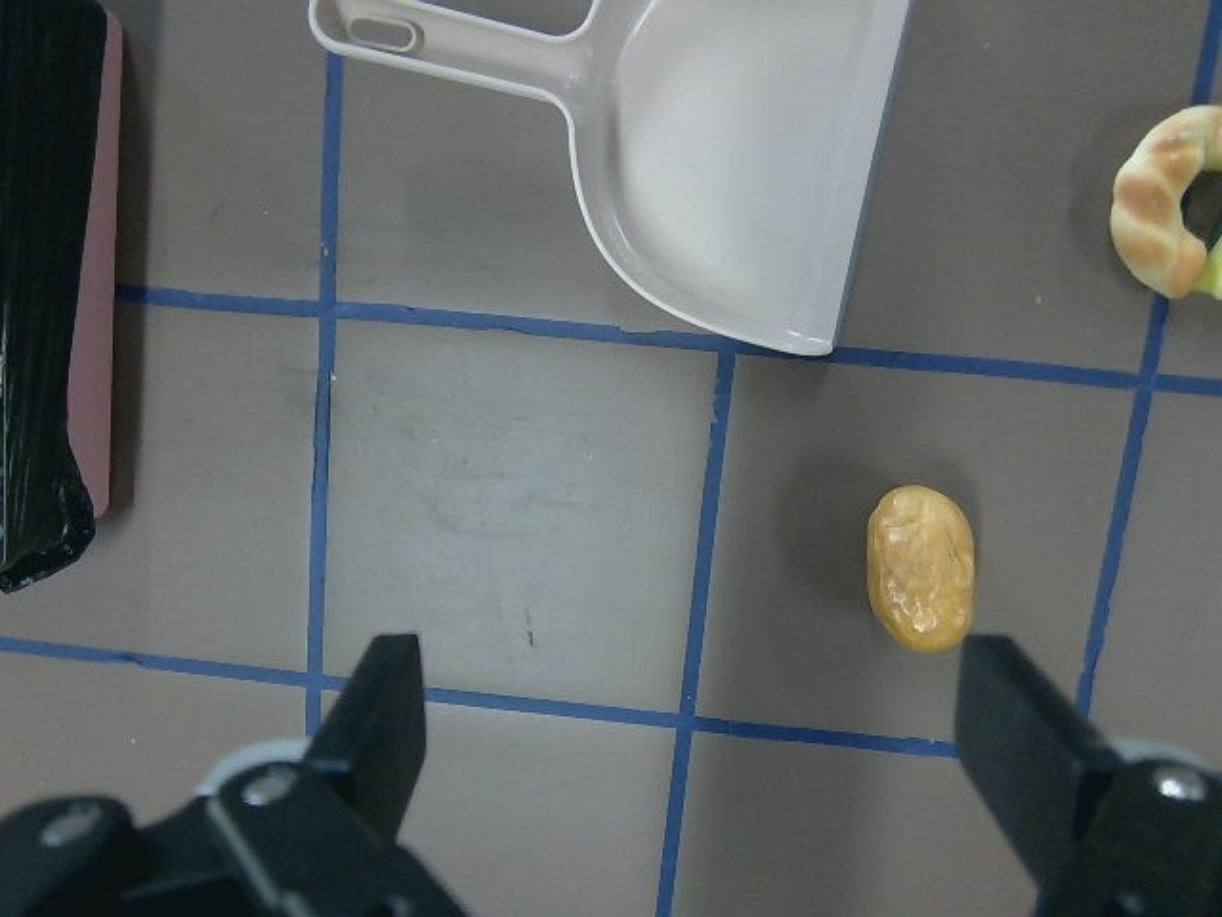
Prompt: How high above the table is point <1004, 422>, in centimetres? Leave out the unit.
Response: 0.0

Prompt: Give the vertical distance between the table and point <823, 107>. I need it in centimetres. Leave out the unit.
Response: 2.1

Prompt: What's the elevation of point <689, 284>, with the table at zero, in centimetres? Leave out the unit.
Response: 1.6

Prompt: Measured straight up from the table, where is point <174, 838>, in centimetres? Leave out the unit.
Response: 42.7

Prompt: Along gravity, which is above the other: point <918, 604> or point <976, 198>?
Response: point <918, 604>

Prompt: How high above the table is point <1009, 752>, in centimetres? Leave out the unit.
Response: 40.0

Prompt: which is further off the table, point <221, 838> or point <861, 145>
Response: point <221, 838>

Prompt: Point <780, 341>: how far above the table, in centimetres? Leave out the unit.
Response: 1.8

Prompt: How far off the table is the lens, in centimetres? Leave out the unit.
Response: 52.0

